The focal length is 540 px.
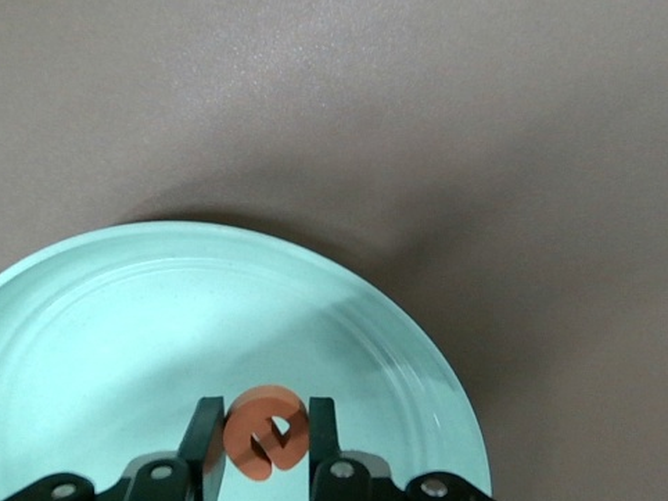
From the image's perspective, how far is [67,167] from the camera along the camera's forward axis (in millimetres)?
176

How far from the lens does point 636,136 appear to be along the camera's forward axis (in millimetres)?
180

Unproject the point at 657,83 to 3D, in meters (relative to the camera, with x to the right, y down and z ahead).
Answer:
(0.104, -0.054, 0.177)

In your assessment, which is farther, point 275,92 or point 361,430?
point 361,430

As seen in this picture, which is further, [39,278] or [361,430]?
[361,430]

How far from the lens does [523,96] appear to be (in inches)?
6.93

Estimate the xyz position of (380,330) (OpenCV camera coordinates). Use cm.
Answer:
(1.5, 2.6, 17.5)

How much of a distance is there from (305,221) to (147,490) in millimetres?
98

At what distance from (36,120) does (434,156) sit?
13.4 cm

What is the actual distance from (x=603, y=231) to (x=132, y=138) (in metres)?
0.162

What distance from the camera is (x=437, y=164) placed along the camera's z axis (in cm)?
18.0

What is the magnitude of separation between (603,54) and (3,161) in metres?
0.202

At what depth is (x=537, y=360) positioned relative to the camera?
19.7 cm

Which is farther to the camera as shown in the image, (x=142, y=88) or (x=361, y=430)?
(x=361, y=430)

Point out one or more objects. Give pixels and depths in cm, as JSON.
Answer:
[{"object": "green plate", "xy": [58, 360], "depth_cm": 18.4}]

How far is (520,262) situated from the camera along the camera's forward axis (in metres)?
0.189

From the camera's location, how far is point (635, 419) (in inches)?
8.01

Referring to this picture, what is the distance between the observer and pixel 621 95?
0.177 metres
